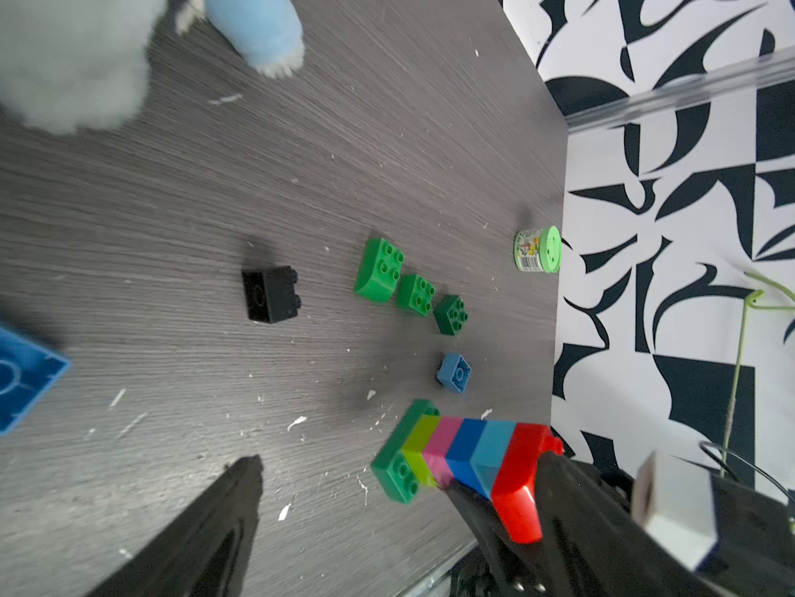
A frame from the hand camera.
What side-to-side motion aligns the claw with the small blue brick at [453, 371], in centimetres?
right by 6.5 cm
How far is the long green base brick at [394, 473] beyond where the jaws currently end, along the gripper axis, in centimetres?
9.0 cm
The small blue brick at [453, 371] — how far ahead of the fingertips along the approach axis, in centimetres?
22.6 cm
